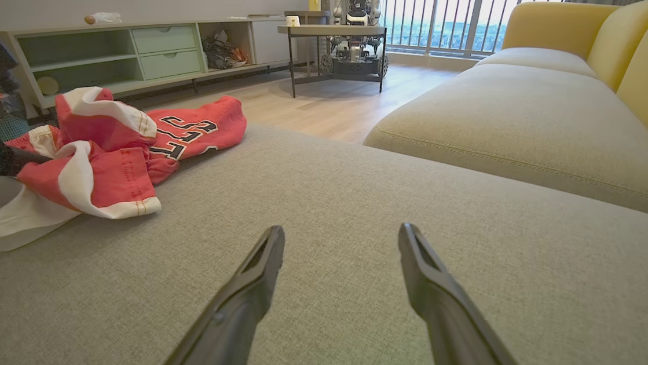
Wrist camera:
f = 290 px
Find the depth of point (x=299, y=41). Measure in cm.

299.1

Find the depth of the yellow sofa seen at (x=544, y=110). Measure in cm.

62.3

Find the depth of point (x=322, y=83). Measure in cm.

272.2

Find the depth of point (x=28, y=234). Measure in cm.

23.7

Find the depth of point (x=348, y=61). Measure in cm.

288.2

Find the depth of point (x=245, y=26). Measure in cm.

247.1

